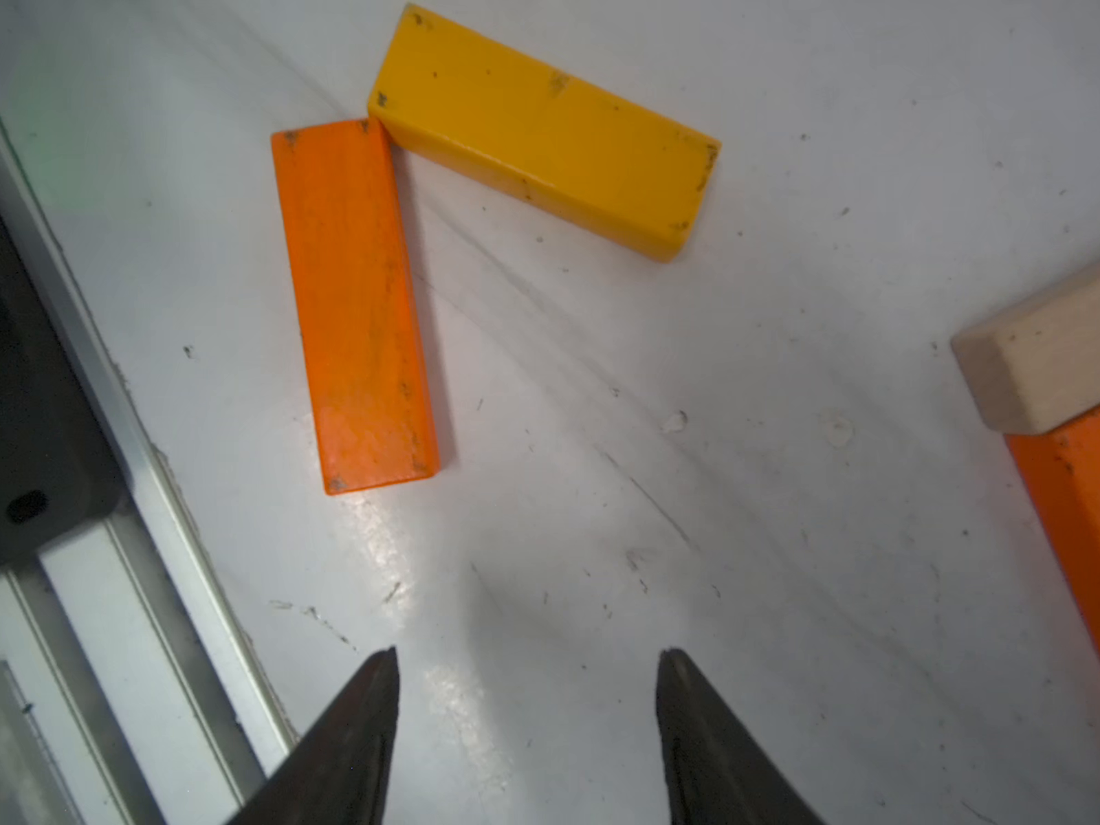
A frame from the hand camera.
- width of the orange block @ [333, 161] in scene: 3 cm.
- the orange block @ [333, 161] size along longest axis: 9 cm.
